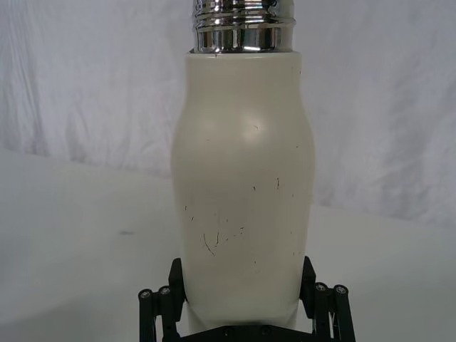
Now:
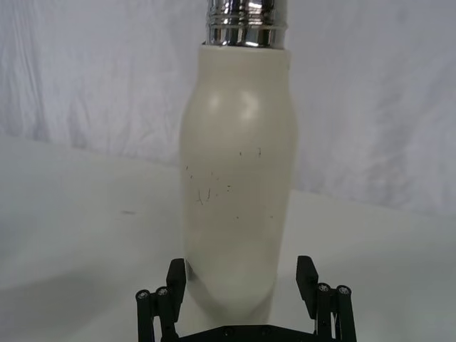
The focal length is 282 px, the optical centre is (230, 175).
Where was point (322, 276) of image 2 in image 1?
hidden
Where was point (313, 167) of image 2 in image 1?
[323, 177]
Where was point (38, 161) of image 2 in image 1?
[34, 176]
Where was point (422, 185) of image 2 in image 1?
[441, 195]
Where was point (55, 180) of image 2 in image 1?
[51, 197]
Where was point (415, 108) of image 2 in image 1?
[431, 113]
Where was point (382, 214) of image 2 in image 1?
[399, 229]
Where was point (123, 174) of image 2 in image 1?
[122, 189]
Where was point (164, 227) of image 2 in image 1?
[164, 249]
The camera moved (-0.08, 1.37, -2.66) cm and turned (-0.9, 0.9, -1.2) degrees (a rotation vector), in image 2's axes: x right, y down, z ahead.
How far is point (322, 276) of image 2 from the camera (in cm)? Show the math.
Same point in image 1: hidden, so can't triangulate
Depth ≈ 28.5 cm
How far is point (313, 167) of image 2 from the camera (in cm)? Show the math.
Same point in image 1: (323, 177)
Lens distortion: small
With the camera's turn undone = (323, 177) rotated by (0.9, -0.9, 1.2) degrees = (318, 174)
Shift in y = 174 − 167 = 7 px, too small to triangulate
Depth ≈ 49.9 cm
